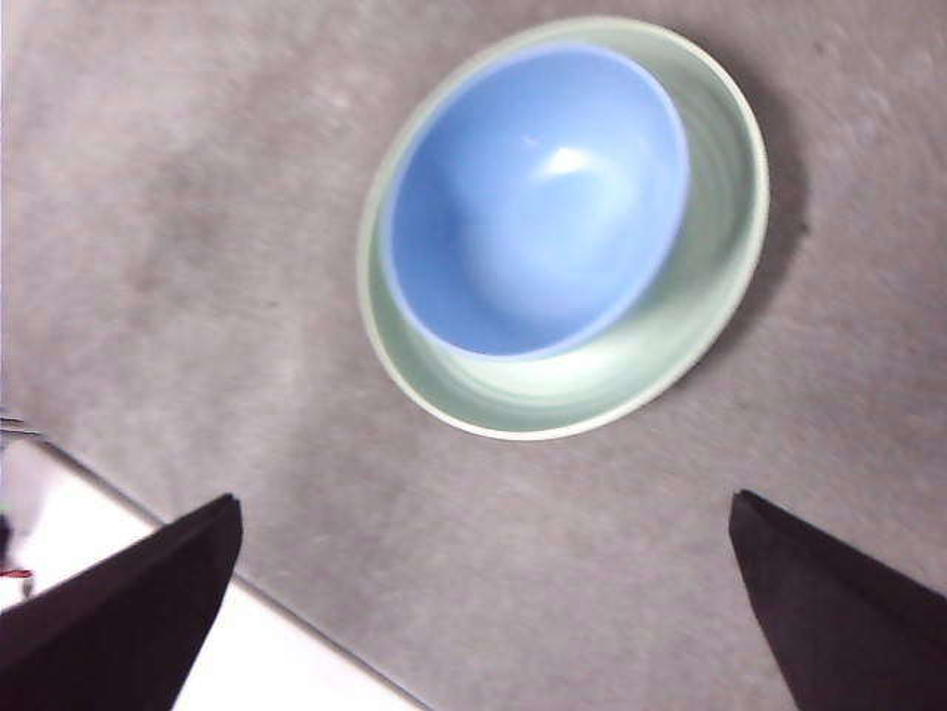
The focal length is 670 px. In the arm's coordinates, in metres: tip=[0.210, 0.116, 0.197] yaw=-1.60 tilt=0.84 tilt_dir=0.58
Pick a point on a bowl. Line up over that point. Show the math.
Bowl: pixel (534, 208)
Where the gripper would land: (719, 536)
Error right in the picture ~ -0.072 m
Error up in the picture ~ 0.158 m
Picture right, in the arm's axes = (cos(yaw), sin(yaw)) = (cos(-1.60), sin(-1.60)) = (-0.029, -1.000)
Picture up, in the arm's axes = (-sin(yaw), cos(yaw)) = (1.000, -0.029)
Move = error right * picture right + error up * picture up = -0.072 * (-0.029, -1.000) + 0.158 * (1.000, -0.029) = (0.160, 0.067) m
New position = tip + move = (0.210, 0.116) + (0.160, 0.067) = (0.370, 0.183) m
Distance to move = sqrt(0.160**2 + 0.067**2) = 0.173 m
Already lined up (within 0.02 m)? 0.173 >= 0.02, so no
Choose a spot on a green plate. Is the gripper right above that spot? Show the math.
Green plate: pixel (560, 396)
Where the gripper would land: (719, 536)
Error right in the picture ~ -0.062 m
Error up in the picture ~ 0.061 m
Picture right, in the arm's axes = (cos(yaw), sin(yaw)) = (cos(-1.60), sin(-1.60)) = (-0.029, -1.000)
Picture up, in the arm's axes = (-sin(yaw), cos(yaw)) = (1.000, -0.029)
Move = error right * picture right + error up * picture up = -0.062 * (-0.029, -1.000) + 0.061 * (1.000, -0.029) = (0.063, 0.060) m
New position = tip + move = (0.210, 0.116) + (0.063, 0.060) = (0.273, 0.176) m
Distance to move = sqrt(0.063**2 + 0.060**2) = 0.087 m
Lined up (within 0.02 m)? 0.087 >= 0.02, so no
